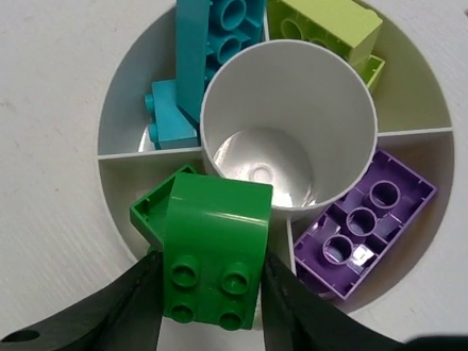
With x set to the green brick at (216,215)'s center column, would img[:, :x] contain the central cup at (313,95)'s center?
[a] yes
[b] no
b
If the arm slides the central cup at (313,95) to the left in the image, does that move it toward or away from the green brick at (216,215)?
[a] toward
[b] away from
a
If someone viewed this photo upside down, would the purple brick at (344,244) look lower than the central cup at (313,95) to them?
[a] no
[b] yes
a
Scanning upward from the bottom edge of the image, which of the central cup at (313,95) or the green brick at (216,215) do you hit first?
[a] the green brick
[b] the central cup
a
